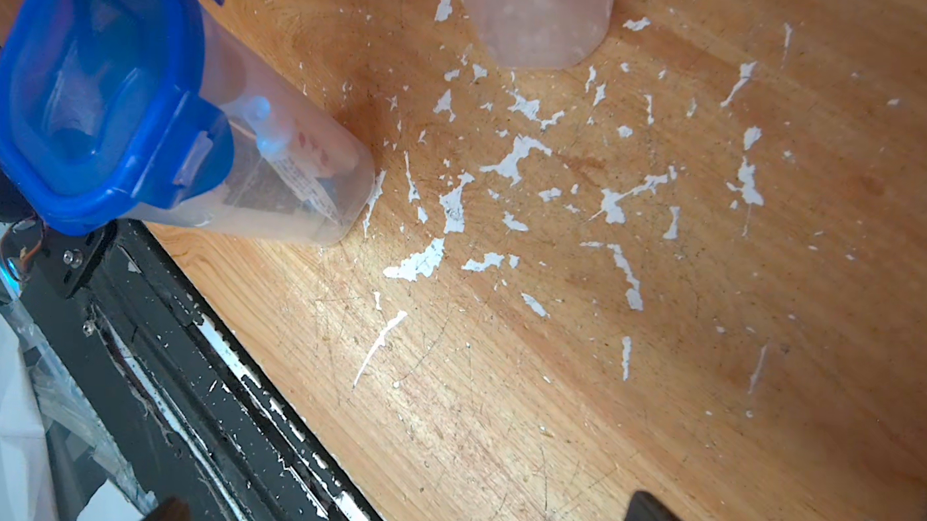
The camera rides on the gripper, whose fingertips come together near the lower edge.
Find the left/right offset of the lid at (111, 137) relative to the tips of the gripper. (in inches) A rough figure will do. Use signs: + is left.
4
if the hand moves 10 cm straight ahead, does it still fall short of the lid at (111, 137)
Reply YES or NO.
NO
